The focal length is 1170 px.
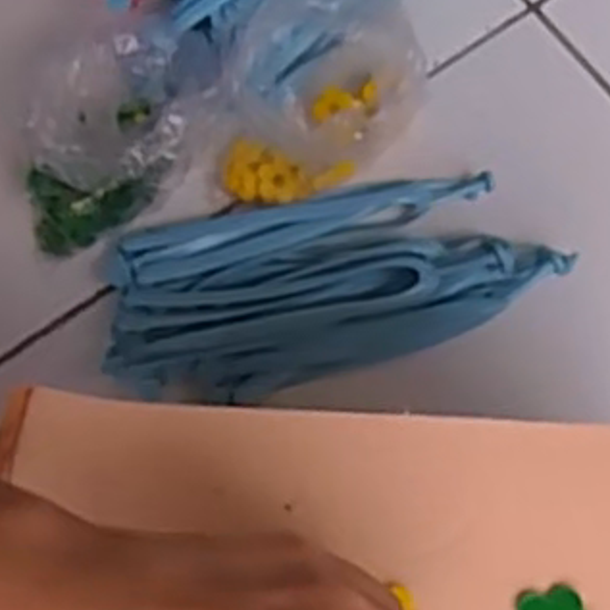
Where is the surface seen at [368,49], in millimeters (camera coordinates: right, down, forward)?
(34, -136, 623)

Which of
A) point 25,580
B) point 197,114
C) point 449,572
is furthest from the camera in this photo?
point 197,114

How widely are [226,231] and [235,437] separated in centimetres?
28.7

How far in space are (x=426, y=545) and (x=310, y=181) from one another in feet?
1.042

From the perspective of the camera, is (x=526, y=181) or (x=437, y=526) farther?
(x=526, y=181)

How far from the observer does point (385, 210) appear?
2.045 ft

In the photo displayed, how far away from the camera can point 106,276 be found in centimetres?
61.1

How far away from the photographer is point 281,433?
34.5cm

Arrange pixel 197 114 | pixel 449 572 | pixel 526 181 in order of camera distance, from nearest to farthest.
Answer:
1. pixel 449 572
2. pixel 197 114
3. pixel 526 181

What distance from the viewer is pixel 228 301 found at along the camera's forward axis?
1.952 ft

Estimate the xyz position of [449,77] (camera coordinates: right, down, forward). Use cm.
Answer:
(8.2, -12.9, 66.9)

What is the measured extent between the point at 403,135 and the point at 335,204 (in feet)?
0.209

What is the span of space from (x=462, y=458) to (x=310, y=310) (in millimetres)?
255

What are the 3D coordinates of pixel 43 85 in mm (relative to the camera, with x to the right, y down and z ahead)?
(-134, -112, 604)

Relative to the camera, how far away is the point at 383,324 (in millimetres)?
596

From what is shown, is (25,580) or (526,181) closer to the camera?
(25,580)

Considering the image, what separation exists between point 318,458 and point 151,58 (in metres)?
0.326

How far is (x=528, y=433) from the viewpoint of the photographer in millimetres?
346

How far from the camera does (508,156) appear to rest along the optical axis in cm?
65.9

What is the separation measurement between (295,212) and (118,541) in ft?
1.219

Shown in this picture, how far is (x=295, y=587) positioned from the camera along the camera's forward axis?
265 mm

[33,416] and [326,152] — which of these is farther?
[326,152]

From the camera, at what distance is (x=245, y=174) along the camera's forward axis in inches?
24.41
